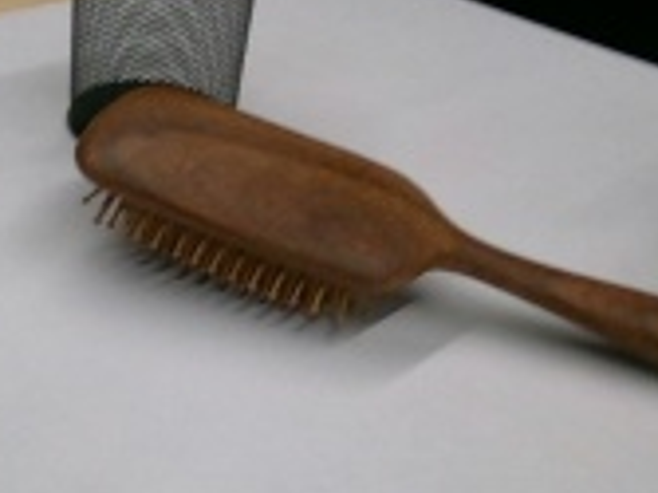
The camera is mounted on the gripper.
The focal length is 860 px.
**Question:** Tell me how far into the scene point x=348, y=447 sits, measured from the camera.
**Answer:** 26.3 centimetres

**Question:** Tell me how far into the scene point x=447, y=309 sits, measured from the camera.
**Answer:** 33.5 centimetres

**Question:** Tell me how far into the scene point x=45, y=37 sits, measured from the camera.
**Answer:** 49.1 centimetres

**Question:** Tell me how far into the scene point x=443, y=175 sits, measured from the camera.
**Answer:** 43.1 centimetres

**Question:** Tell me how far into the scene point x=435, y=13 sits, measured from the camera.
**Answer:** 65.8 centimetres

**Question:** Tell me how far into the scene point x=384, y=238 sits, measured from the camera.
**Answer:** 29.6 centimetres

